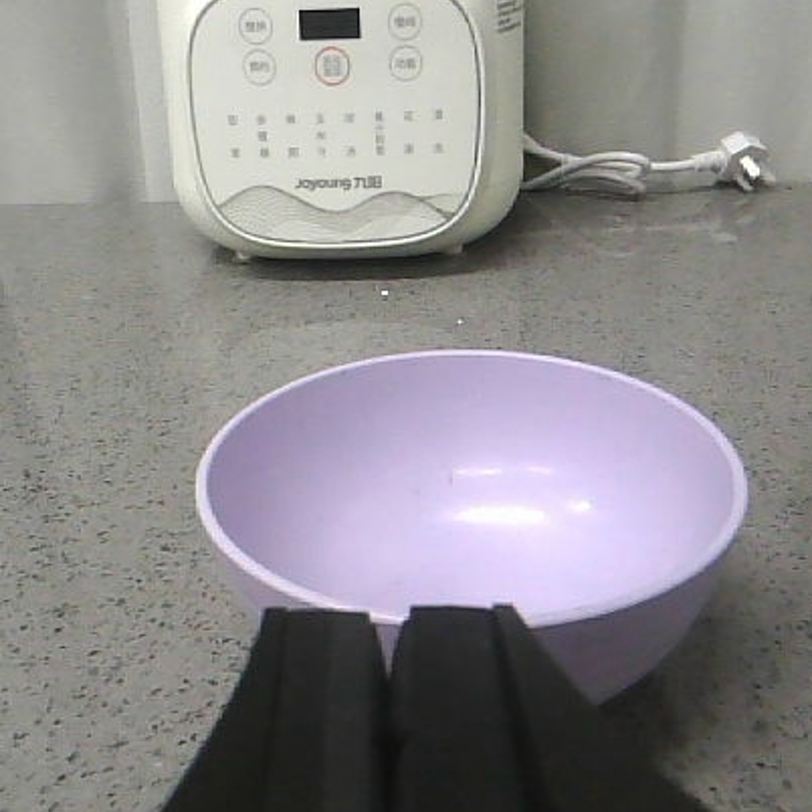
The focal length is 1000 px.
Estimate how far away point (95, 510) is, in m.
0.348
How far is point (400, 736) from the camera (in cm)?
8.9
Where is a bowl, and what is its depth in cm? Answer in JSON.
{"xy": [556, 487], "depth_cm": 29.6}
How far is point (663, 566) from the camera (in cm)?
25.8
